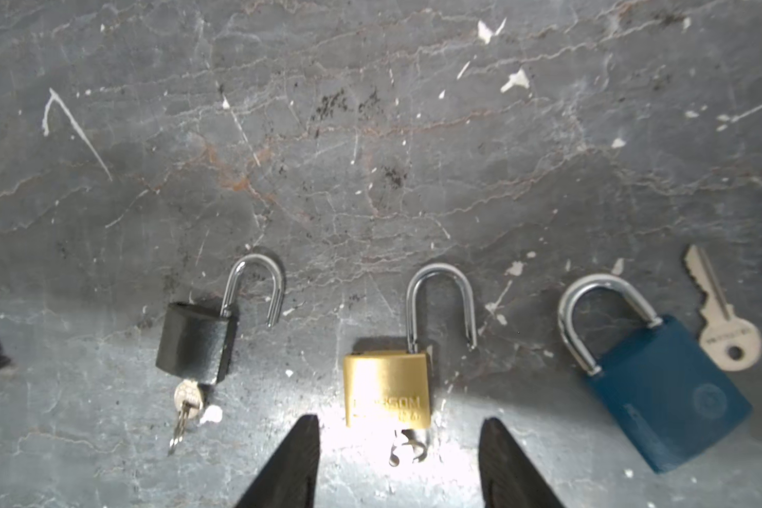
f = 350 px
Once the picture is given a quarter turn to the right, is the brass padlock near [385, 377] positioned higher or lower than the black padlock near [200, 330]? lower
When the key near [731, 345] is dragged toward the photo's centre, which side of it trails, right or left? right
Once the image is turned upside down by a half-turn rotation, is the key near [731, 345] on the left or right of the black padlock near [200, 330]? left
